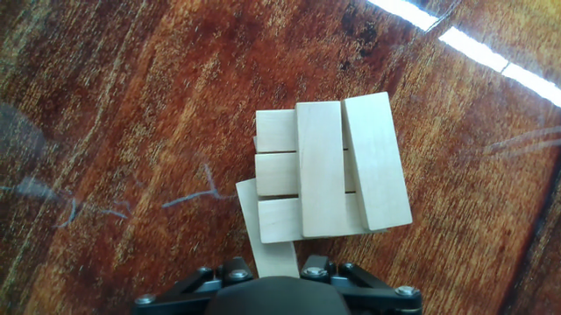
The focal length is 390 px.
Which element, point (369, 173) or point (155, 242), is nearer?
point (369, 173)

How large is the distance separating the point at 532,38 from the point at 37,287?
451 millimetres

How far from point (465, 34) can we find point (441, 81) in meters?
0.046

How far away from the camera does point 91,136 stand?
1.030 ft

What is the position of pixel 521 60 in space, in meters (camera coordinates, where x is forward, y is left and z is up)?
(0.338, -0.203, 0.079)

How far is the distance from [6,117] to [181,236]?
0.165m

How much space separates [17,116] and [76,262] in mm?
123

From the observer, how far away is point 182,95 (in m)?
0.320

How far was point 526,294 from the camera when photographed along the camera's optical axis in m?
0.327

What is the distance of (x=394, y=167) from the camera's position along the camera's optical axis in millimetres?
222

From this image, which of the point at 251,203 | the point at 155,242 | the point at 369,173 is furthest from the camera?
the point at 155,242

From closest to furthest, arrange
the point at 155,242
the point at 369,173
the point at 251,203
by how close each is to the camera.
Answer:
1. the point at 369,173
2. the point at 251,203
3. the point at 155,242

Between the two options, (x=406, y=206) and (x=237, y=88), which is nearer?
(x=406, y=206)

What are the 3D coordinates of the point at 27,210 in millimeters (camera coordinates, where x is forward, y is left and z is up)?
(308, 198, -44)

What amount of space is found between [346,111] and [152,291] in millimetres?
210

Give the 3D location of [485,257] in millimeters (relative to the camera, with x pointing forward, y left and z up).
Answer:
(327, -166, -85)

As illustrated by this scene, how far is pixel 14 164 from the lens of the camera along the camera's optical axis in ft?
1.015

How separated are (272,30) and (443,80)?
149 mm

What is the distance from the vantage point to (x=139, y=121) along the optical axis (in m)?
0.317

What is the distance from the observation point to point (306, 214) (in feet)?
0.716

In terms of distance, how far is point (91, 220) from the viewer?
0.310m

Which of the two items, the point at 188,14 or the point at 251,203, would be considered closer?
the point at 251,203

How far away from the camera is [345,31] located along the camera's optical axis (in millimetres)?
331
